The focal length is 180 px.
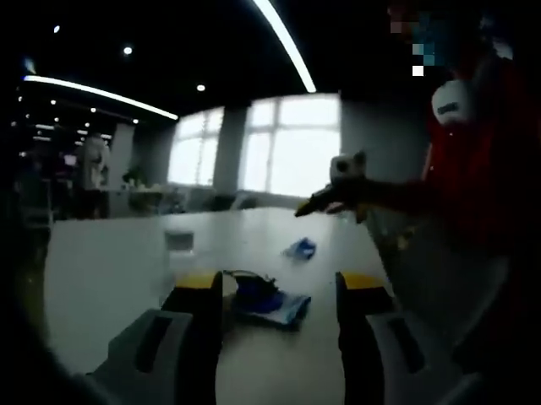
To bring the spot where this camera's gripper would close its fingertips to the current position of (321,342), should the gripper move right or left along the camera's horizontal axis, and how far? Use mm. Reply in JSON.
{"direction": "right", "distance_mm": 71}

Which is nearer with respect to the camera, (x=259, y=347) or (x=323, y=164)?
(x=259, y=347)

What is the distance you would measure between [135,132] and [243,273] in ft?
20.321

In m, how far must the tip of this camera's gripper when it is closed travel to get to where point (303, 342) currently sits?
0.194

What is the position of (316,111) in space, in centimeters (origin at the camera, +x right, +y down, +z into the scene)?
(65.2, -143.2, 270.1)

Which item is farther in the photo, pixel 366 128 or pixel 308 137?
pixel 308 137

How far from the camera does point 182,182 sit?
385.8 cm

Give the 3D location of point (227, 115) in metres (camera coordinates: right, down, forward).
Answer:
(-1.042, -1.731, 3.385)

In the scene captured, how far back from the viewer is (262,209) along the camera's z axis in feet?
6.738

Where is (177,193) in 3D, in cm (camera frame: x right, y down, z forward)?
(-165.7, -6.5, 263.4)

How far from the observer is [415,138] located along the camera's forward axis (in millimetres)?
2020

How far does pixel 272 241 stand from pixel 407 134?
2.654m

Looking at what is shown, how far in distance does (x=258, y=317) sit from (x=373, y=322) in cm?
26.3

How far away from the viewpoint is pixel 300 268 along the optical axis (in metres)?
0.508

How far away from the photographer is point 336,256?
0.649 m

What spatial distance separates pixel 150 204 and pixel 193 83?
259.9 cm

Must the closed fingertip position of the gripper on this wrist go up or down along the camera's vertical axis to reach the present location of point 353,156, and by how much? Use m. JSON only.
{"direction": "up", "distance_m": 0.138}

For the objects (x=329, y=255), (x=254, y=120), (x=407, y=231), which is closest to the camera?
(x=329, y=255)

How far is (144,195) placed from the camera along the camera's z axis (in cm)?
256.4

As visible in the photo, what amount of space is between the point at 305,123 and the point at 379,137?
1.230 metres

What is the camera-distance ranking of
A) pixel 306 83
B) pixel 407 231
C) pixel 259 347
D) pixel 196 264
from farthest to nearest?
pixel 306 83 > pixel 407 231 > pixel 196 264 > pixel 259 347

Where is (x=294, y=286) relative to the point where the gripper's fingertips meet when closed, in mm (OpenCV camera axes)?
(44, 164, 270)

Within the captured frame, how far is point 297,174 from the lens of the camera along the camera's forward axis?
2.832m

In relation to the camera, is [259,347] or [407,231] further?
[407,231]

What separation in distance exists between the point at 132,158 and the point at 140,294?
591.4 cm

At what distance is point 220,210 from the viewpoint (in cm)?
269.6

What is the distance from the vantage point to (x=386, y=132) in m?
2.224
